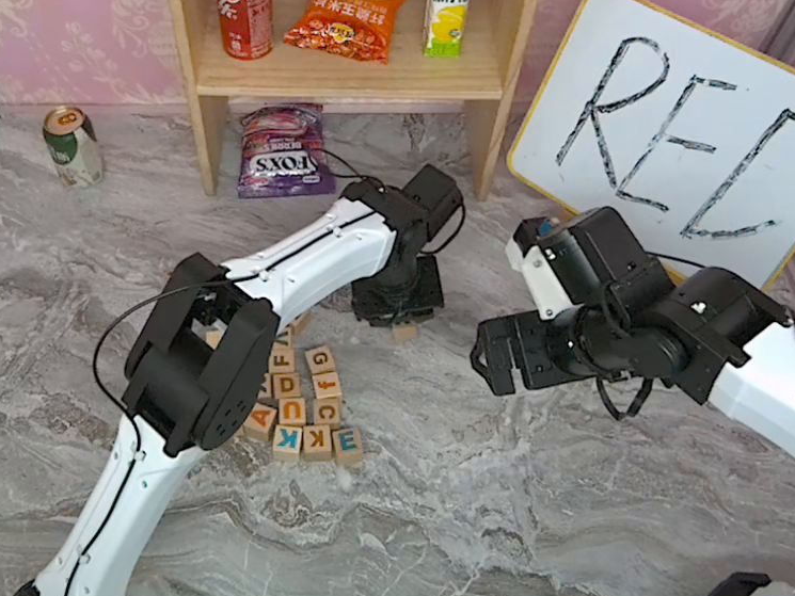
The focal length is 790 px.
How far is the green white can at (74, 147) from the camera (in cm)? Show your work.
True size ≈ 12.1 cm
Endpoints: (63, 105), (86, 189)
Apparent size = √((86 - 63)² + (189 - 105)²) = 87 px
Distance = focal length · true size / apparent size = 790 · 12.1 / 87 = 109.9 cm
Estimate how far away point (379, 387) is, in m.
0.95
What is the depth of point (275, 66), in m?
0.99
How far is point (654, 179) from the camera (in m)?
0.96
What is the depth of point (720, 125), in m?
0.90
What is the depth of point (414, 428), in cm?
91.5
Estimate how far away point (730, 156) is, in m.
0.90
